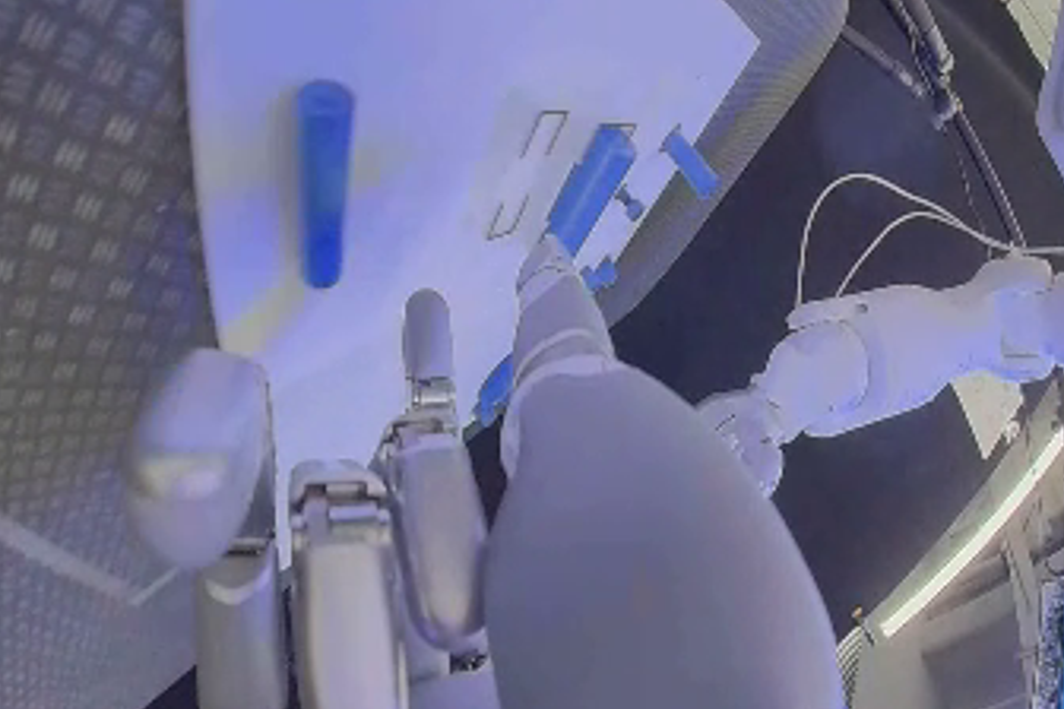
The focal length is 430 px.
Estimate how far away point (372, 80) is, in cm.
9.7
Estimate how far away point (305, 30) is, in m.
0.075
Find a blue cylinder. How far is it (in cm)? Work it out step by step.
Location: (327, 181)
Edges: (324, 83), (324, 286)
Size in the image = 286 − 83 = 203 px
Physical size ≈ 4.8 cm
Distance = focal length × physical size ÷ size in the image = 430 × 4.8 ÷ 203 = 10.2 cm
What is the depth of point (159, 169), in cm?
7.3
